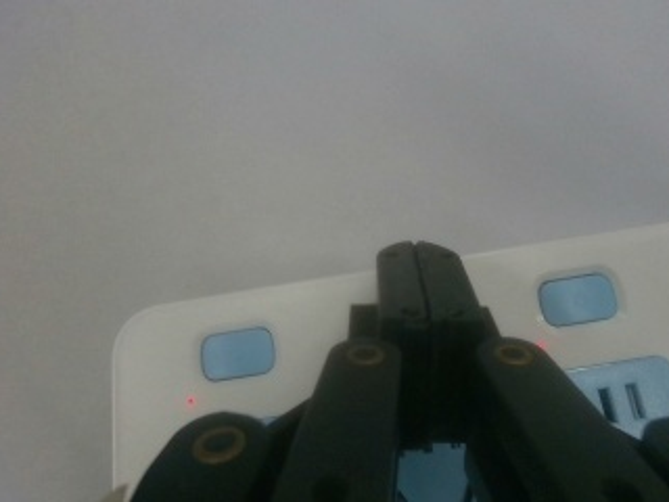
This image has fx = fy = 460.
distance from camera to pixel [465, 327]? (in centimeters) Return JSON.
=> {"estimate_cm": 7}
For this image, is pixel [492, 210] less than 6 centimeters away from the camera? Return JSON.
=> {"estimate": false}
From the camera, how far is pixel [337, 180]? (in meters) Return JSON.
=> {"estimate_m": 0.15}
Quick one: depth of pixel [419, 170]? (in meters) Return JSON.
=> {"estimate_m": 0.15}
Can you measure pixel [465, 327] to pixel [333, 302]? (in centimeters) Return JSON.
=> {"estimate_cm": 4}
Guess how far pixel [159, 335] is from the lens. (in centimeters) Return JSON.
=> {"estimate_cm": 12}
